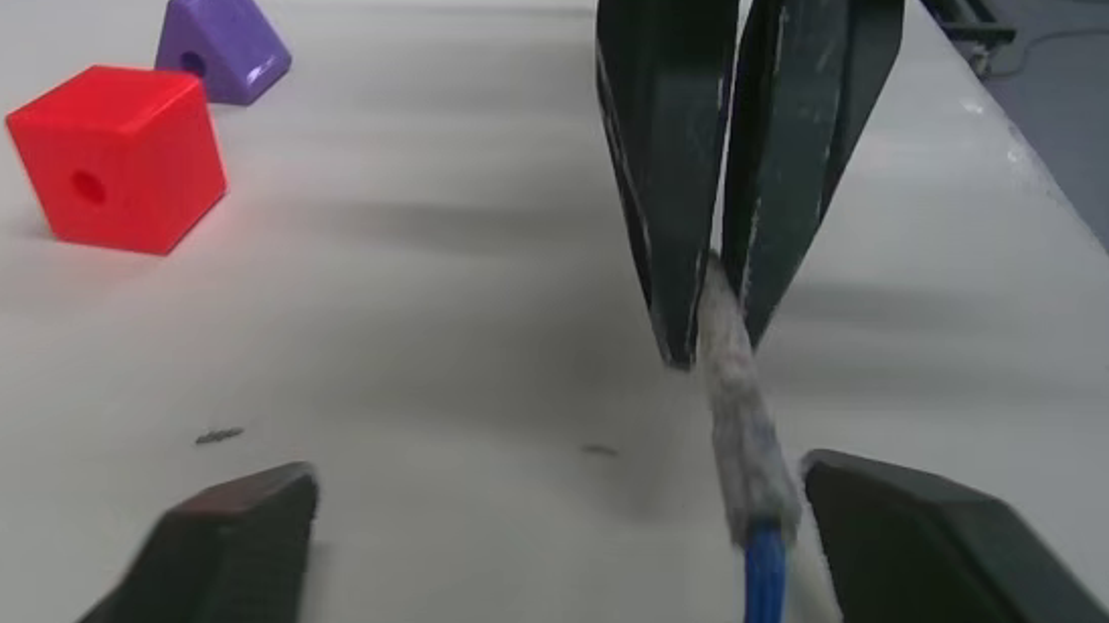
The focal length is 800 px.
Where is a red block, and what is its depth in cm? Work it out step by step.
Location: (118, 152)
Endpoints: (90, 70), (165, 251)
Size in the image = √((165 − 90)² + (251 − 70)²) = 196 px
Physical size ≈ 4.2 cm
Distance from the camera = focal length × physical size ÷ size in the image = 800 × 4.2 ÷ 196 = 17.1 cm
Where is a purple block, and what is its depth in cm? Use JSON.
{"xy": [217, 37], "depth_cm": 21.6}
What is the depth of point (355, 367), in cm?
14.4
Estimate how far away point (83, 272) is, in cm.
17.0
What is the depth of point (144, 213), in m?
0.166
